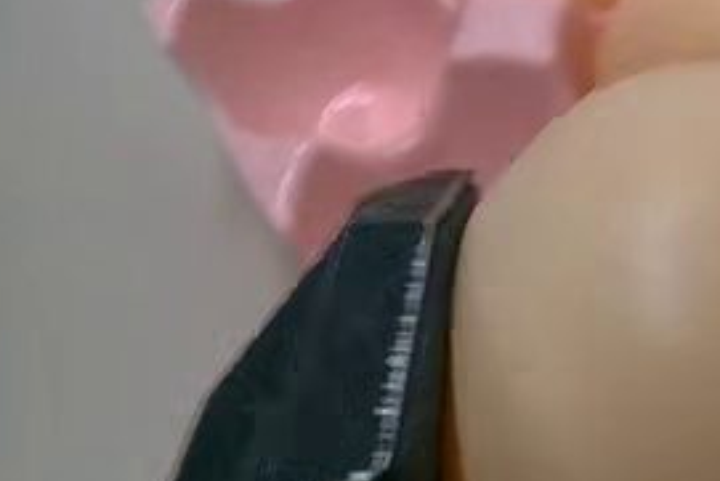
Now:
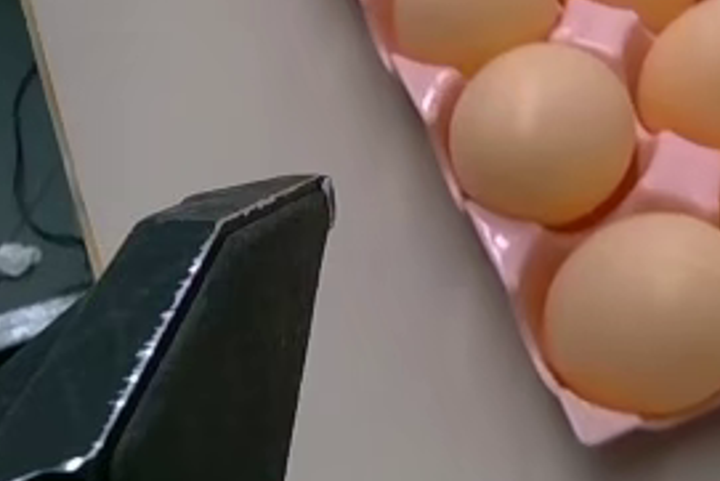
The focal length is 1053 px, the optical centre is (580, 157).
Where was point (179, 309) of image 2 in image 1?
on the gripper
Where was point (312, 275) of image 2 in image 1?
on the gripper
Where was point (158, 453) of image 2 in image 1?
on the gripper
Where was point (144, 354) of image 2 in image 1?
on the gripper
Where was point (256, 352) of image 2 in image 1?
on the gripper
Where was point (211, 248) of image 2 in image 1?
on the gripper
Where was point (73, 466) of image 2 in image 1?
on the gripper
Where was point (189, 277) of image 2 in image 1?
on the gripper
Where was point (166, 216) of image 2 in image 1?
on the gripper
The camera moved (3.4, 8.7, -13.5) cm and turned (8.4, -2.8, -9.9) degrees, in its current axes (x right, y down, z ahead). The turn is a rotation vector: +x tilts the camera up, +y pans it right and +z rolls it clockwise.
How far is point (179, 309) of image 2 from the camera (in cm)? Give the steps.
Match in image 1: it moves with the camera, so can't triangulate
Depth ≈ 6.7 cm
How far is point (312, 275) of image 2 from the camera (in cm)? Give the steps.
Match in image 1: it moves with the camera, so can't triangulate
Depth ≈ 9.9 cm
